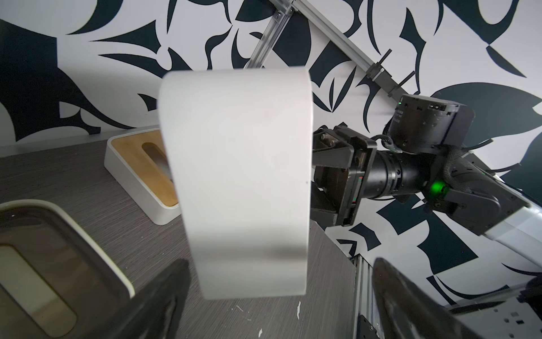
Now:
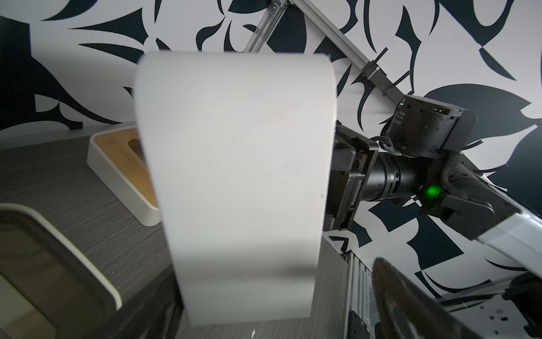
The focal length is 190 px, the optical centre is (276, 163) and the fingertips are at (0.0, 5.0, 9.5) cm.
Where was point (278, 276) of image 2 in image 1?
[271, 255]
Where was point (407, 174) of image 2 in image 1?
[409, 170]
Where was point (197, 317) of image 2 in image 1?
[208, 291]
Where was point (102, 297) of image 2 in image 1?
[117, 288]
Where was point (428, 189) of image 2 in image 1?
[432, 185]
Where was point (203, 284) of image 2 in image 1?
[214, 260]
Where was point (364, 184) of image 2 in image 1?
[364, 180]
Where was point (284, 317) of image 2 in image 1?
[280, 294]
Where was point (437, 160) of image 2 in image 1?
[439, 156]
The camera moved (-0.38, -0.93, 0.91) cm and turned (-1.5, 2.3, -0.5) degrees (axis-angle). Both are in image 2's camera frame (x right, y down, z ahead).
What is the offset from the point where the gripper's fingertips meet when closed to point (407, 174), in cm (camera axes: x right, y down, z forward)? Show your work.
In image 1: (409, 170)
Lens distortion: small
With the camera's turn undone = (409, 170) rotated by (1.5, -2.3, 0.5) degrees = (398, 166)
Shift in x = 398 - 407 = -9 px, too small to triangulate
Depth by eye: about 22.1 cm
Right of the camera = (x - centre x) * depth / focal length = (407 - 276) * 22.1 / 190 = 15.2 cm
Down from the camera = (y - centre y) * depth / focal length = (174 - 163) * 22.1 / 190 = 1.3 cm
From the fingertips = (right, down, depth) - fingertips = (15.2, 1.3, 22.1) - (0.0, 5.0, 9.5) = (15.2, -3.7, 12.6) cm
If I closed now, would that point be between the fingertips? no
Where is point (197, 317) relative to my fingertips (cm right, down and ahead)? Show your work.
In image 1: (208, 291)
Lens distortion: small
With the camera's turn undone = (208, 291) rotated by (1.5, -2.3, 0.5) degrees = (199, 285)
Shift in y = 285 - 317 = -32 px
Pixels from centre = 285 - 163 = 122 px
Depth = (focal length * move down - pixels from centre * move ahead) / shift = (190 * (-0.93) - 122 * 0.91) / (-32) = (-176.7 - 111.02) / (-32) = -287.72 / (-32) = 9.0 cm
Right of the camera: about -3.7 cm
Down from the camera: about 6.9 cm
From the fingertips = (right, down, depth) - fingertips = (-3.7, 6.9, 9.0) - (0.0, 5.0, 9.5) = (-3.7, 1.9, -0.5) cm
If I closed now, would that point be between the fingertips? maybe
